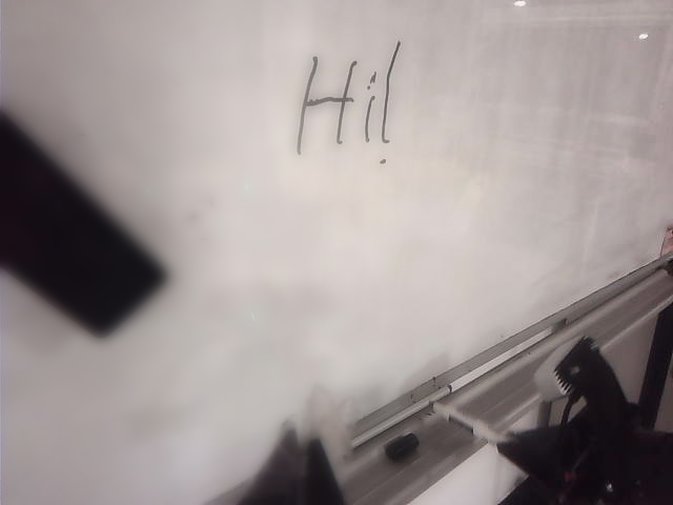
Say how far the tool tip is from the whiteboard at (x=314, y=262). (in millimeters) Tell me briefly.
271 millimeters in a straight line.
